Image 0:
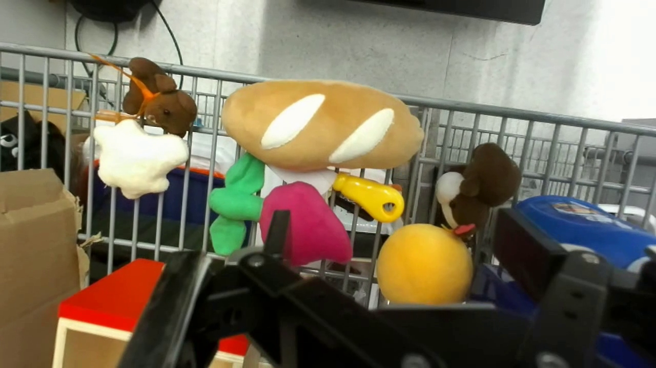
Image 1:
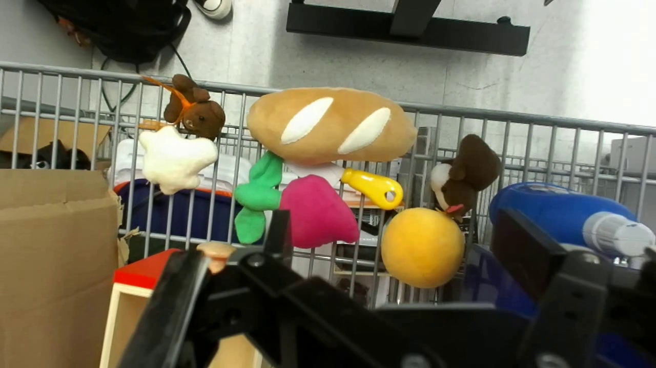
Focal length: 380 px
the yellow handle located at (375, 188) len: 0.06 m.
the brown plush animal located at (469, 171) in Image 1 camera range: 0.30 m.
